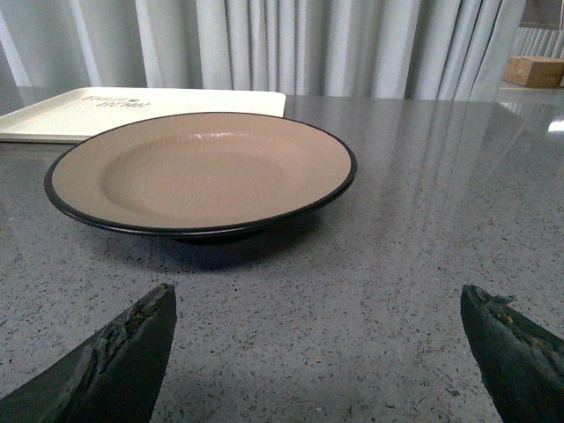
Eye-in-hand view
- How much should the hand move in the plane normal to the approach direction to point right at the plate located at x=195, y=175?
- The gripper should go 3.3 inches left and 2.0 inches down.
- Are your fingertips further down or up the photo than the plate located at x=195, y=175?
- The fingertips are further down in the photo.
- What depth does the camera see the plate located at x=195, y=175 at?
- 11.9 inches or so.
